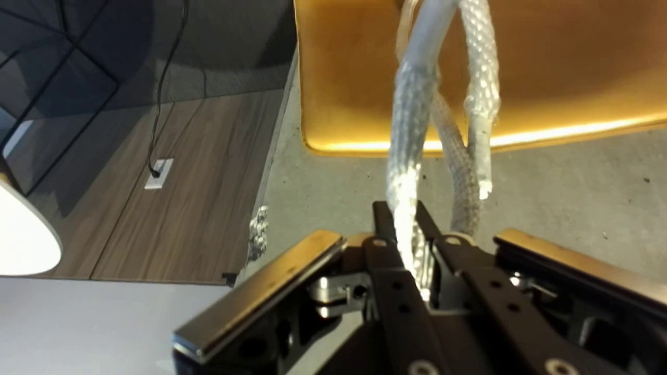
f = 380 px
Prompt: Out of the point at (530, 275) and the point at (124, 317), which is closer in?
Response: point at (530, 275)

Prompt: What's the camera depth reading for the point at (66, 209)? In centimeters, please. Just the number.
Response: 161

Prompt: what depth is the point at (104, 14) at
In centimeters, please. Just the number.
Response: 152

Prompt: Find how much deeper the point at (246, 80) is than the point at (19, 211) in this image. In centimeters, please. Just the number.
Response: 117

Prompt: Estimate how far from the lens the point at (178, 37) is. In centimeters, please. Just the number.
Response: 156

